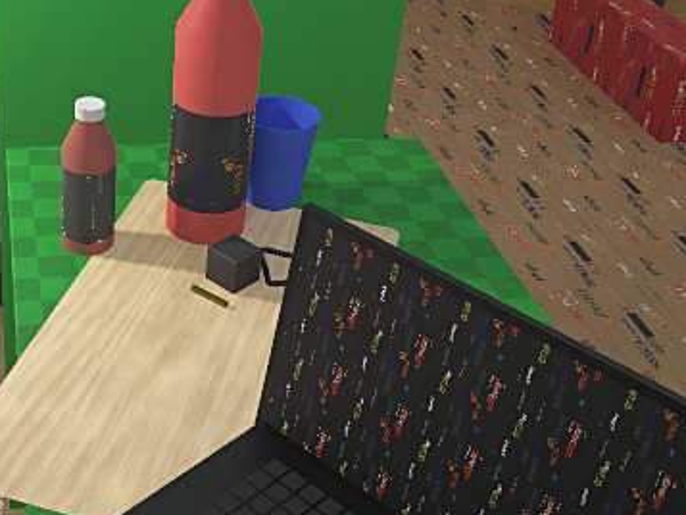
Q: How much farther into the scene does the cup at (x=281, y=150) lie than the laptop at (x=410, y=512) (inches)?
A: 13.6 inches
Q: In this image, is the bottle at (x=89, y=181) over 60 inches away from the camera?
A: No
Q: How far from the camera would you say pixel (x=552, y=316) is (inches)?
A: 100.3 inches
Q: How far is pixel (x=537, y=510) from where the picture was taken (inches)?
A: 32.0 inches
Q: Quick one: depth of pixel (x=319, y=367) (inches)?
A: 35.6 inches
